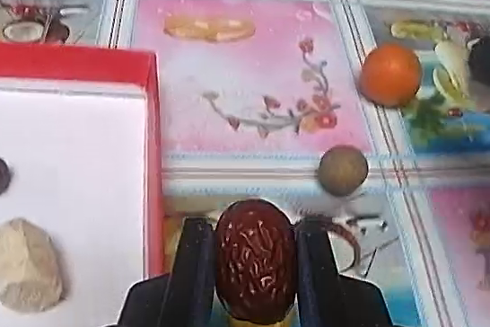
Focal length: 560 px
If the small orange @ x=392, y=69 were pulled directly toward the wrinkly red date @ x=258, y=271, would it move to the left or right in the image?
Left
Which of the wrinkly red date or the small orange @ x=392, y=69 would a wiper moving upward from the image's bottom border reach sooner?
The wrinkly red date
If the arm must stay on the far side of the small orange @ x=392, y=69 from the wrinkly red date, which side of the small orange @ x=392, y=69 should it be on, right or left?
Right
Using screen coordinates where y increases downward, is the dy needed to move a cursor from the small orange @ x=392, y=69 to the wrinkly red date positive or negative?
Positive
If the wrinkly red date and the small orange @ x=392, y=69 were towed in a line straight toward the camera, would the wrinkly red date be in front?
Yes
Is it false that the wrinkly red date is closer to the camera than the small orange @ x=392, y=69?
No
